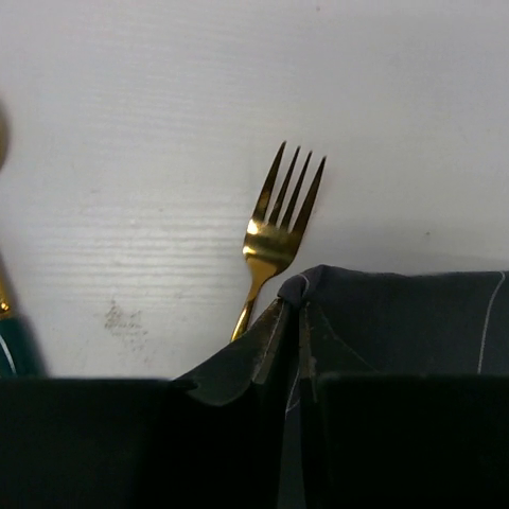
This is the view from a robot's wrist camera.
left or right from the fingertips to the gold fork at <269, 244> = Left.
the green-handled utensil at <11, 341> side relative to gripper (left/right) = Left.
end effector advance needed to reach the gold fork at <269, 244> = 3.8 cm.
